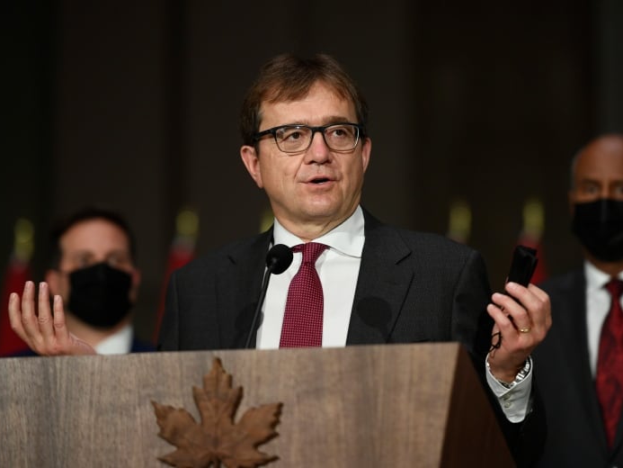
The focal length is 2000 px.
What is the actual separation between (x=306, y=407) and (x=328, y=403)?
44 millimetres

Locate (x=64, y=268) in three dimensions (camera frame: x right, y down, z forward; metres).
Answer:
(-0.90, 0.13, 7.26)

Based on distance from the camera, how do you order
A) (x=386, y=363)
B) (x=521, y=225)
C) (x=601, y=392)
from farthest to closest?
1. (x=521, y=225)
2. (x=601, y=392)
3. (x=386, y=363)

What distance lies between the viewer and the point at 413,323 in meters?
4.34

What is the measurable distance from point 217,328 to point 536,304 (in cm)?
121

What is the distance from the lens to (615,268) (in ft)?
22.0

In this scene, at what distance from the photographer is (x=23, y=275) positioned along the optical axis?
10924mm

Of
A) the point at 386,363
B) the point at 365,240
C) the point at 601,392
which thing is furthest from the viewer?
the point at 601,392

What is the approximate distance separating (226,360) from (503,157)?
9072 mm

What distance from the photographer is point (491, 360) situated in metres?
3.99

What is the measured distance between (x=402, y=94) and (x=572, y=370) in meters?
6.41

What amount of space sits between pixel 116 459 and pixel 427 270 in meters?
1.28

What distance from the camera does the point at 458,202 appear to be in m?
12.2

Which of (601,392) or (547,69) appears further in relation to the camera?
(547,69)

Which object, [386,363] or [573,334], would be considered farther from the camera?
[573,334]

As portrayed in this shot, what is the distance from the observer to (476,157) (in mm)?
12389

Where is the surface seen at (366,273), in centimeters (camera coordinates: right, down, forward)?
(12, 9, 448)

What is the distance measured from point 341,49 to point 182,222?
4.95 ft

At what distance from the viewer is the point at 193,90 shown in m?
12.9

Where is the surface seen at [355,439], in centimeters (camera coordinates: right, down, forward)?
(7, 33, 320)

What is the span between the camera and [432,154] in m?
12.3

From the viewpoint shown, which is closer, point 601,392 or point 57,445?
point 57,445

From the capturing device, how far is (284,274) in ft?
15.3
